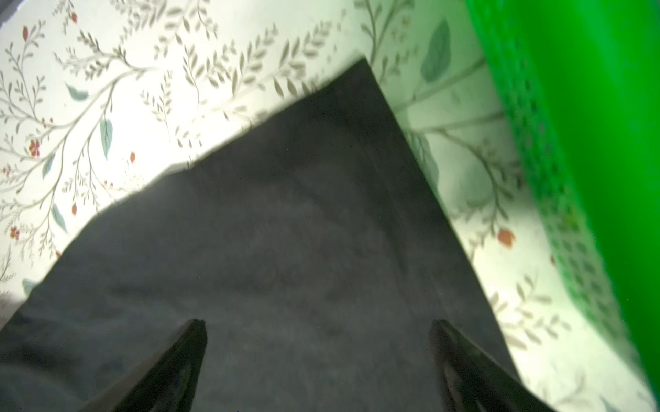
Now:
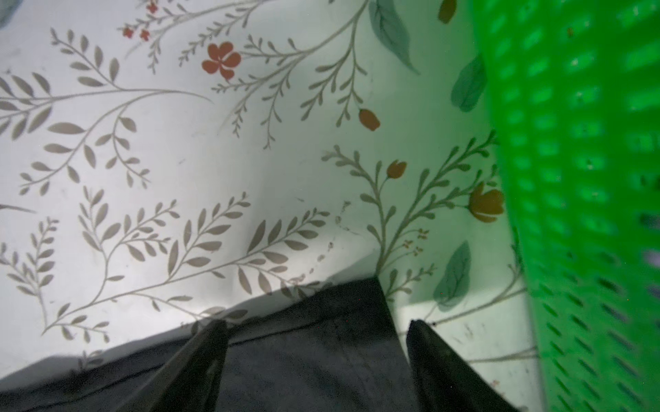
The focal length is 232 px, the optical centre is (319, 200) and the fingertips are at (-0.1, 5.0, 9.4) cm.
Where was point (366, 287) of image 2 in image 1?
[363, 71]
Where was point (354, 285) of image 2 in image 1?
[353, 69]
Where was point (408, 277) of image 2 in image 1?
[397, 60]
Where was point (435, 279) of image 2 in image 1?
[420, 57]
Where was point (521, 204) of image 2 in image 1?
out of view
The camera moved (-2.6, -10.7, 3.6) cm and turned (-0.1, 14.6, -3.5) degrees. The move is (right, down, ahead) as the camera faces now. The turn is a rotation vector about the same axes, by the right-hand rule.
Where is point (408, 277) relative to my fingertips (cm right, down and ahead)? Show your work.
In image 1: (397, 60)
Lens distortion: small
Corrected for the turn = (397, 60) rotated by (0.1, -14.6, 3.5) degrees = (343, 70)
Parallax in y = 70 − 277 = -207 px
Pixels from centre = 70 − 200 = -130 px
Depth = (focal length × move down − pixels from centre × move ahead) / parallax = (232 × (-10.7) − (-130) × 3.6) / (-207) = (-2482.4 − (-468)) / (-207) = -2014.4 / (-207) = 9.7 cm
Right of the camera ≈ 3.8 cm
Down from the camera ≈ 3.0 cm
From the fingertips = (right, down, depth) − fingertips = (3.8, 3.0, 9.7) − (-0.1, 5.0, 9.4) = (3.9, -2.0, 0.3) cm
Would closing now pinch that exact spot? maybe
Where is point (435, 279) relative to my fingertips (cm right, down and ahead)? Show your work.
In image 1: (420, 57)
Lens distortion: small
Corrected for the turn = (420, 57) rotated by (0.1, -14.6, 3.5) degrees = (363, 72)
Parallax in y = 72 − 279 = -207 px
Pixels from centre = 72 − 200 = -128 px
Depth = (focal length × move down − pixels from centre × move ahead) / parallax = (232 × (-10.7) − (-128) × 3.6) / (-207) = (-2482.4 − (-460.8)) / (-207) = -2021.6 / (-207) = 9.8 cm
Right of the camera ≈ 4.9 cm
Down from the camera ≈ 3.1 cm
From the fingertips = (right, down, depth) − fingertips = (4.9, 3.1, 9.8) − (-0.1, 5.0, 9.4) = (5.0, -1.9, 0.4) cm
Would closing now pinch that exact spot? no
